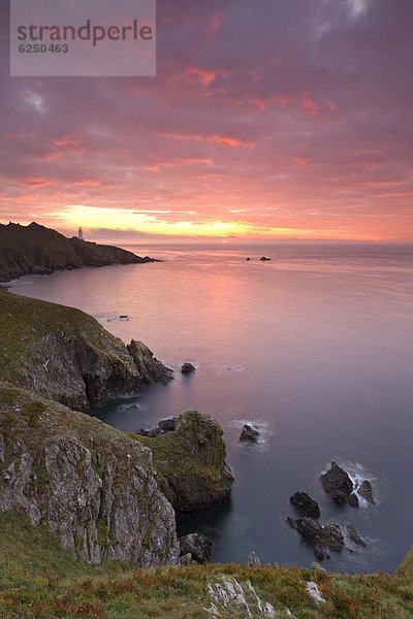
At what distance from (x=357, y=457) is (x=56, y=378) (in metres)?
49.5

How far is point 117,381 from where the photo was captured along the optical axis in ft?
254

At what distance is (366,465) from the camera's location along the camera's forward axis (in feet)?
180

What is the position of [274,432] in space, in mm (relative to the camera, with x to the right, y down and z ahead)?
(10832, 19762, 63594)

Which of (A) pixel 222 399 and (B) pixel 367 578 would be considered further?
(A) pixel 222 399

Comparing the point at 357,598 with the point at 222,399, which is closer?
the point at 357,598

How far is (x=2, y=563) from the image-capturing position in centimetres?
2255

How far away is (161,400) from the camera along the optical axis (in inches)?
2955

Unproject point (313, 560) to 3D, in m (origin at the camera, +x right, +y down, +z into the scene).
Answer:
(10.65, 25.05, 39.56)

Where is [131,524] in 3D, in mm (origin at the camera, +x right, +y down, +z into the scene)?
(-6498, 18689, 34469)

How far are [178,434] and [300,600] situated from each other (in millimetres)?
30157

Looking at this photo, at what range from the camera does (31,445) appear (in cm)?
3225

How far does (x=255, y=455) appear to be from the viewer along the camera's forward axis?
57.2 metres

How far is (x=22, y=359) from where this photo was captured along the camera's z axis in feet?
209

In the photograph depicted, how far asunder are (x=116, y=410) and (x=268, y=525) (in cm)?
3546

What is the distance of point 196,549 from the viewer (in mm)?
38875

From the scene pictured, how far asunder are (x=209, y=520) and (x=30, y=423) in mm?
24002

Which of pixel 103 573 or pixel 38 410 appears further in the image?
pixel 38 410

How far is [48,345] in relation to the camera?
7075 cm

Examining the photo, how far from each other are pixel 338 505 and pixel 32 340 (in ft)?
176

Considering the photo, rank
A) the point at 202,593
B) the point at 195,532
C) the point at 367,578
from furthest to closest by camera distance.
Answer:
the point at 195,532 > the point at 367,578 > the point at 202,593

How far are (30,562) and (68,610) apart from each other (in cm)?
968

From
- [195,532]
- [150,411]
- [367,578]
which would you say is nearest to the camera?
[367,578]
